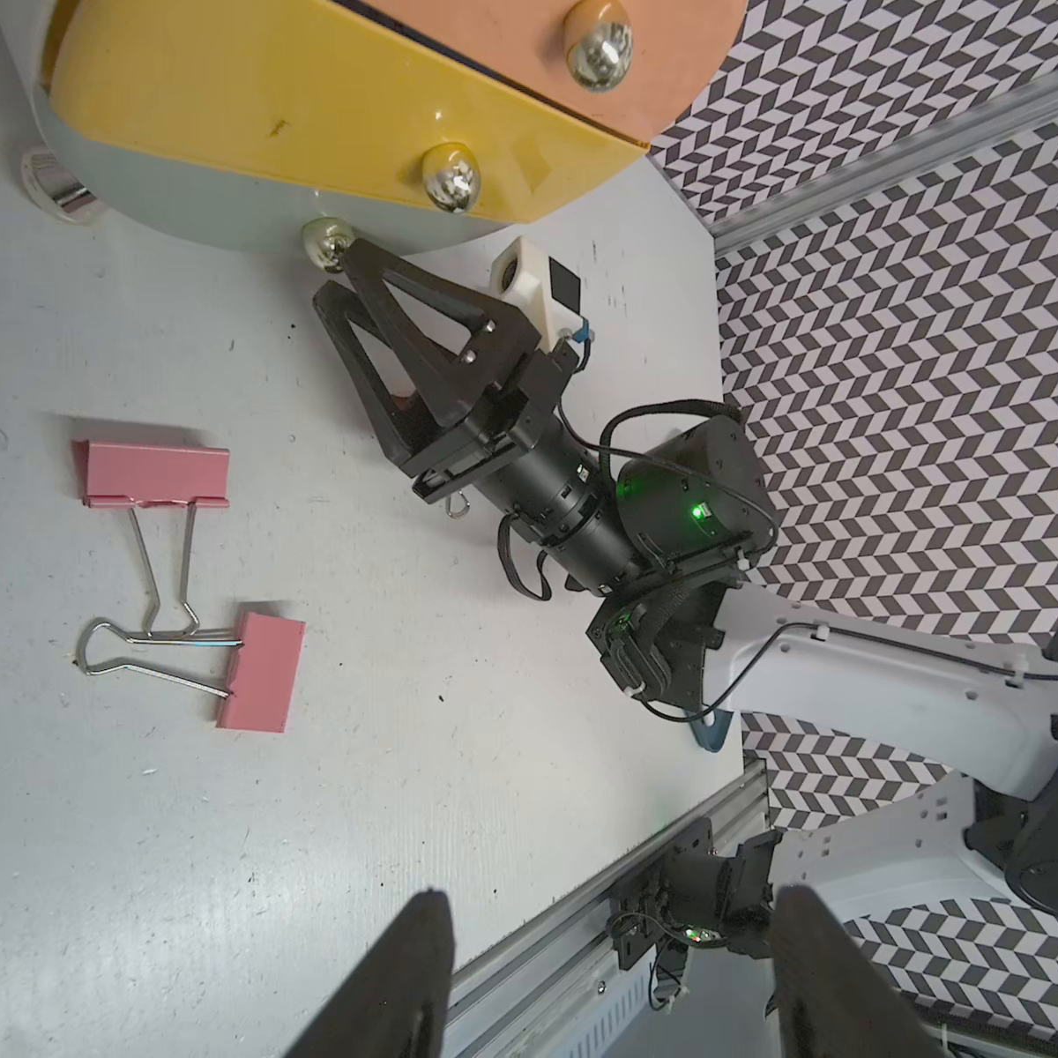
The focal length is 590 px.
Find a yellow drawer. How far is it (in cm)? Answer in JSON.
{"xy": [279, 90], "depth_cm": 16.8}
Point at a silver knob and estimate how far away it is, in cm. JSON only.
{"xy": [449, 163], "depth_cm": 21.6}
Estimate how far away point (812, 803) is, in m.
0.83
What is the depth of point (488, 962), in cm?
40.4
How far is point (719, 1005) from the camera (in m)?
0.68
